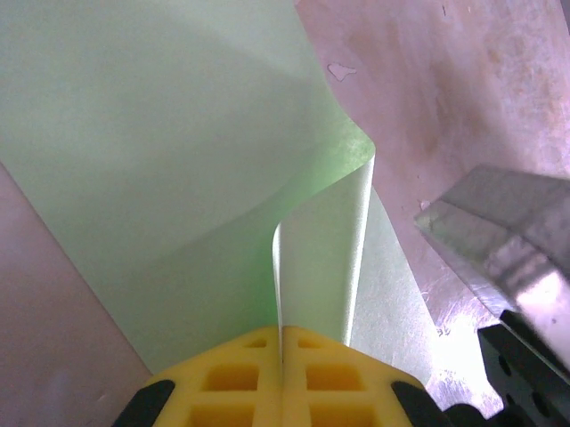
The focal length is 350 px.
Query: Next, the distance between the point at (378, 137) and the point at (511, 29). Use meters.
Result: 0.224
Query: Next, the distance between the point at (284, 398) and the point at (125, 306). Use meters.
Result: 0.040
Query: Next, the distance between the point at (471, 211) and the point at (218, 311). Use meters.
Result: 0.064
Query: Find the depth of the point at (218, 134). Use meters.
Result: 0.096
Query: In this image, which is closer: the point at (511, 29) or the point at (125, 306)?
Result: point at (125, 306)
